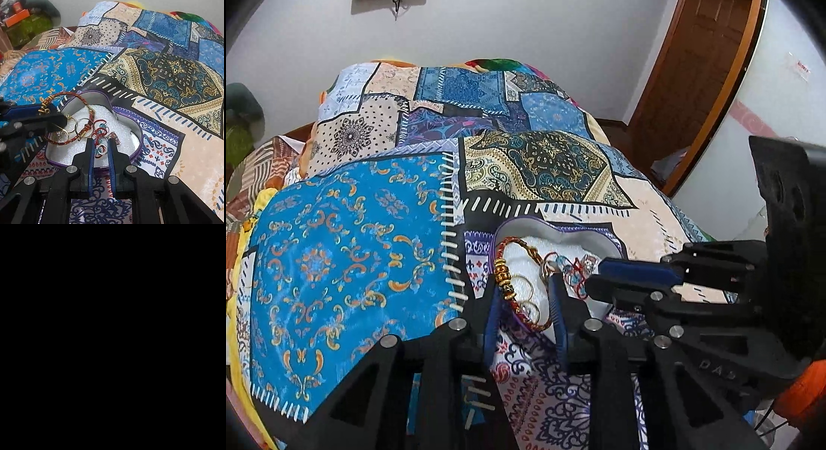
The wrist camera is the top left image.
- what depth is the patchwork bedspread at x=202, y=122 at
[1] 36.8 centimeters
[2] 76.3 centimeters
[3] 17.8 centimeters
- 3
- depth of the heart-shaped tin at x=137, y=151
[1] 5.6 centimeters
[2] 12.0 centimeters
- 2
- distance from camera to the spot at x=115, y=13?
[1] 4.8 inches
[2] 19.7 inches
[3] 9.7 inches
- 2
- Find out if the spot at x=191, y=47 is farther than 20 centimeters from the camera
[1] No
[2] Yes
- 2
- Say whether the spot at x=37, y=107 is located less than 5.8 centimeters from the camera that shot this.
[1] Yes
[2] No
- 2
